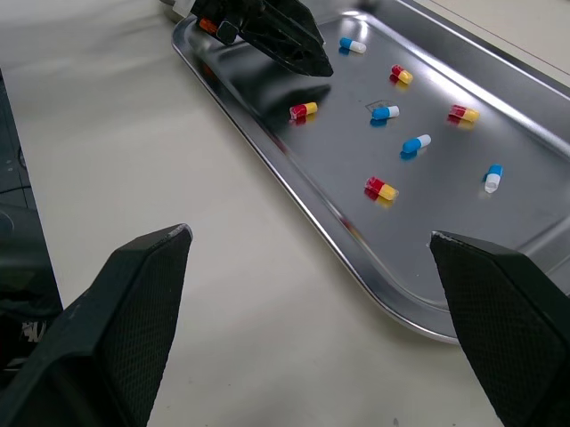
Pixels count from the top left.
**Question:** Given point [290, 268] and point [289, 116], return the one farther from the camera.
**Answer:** Point [289, 116] sits farther back.

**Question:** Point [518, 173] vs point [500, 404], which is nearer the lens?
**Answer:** Pretty sure it's point [500, 404].

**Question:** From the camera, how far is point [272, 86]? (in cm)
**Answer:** Approximately 27.1 centimetres.

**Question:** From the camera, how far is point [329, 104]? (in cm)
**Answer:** Roughly 26.1 centimetres.

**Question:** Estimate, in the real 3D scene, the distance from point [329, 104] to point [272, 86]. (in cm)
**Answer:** The distance is about 4.7 centimetres.

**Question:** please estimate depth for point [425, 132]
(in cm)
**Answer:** The depth is 24.6 centimetres.

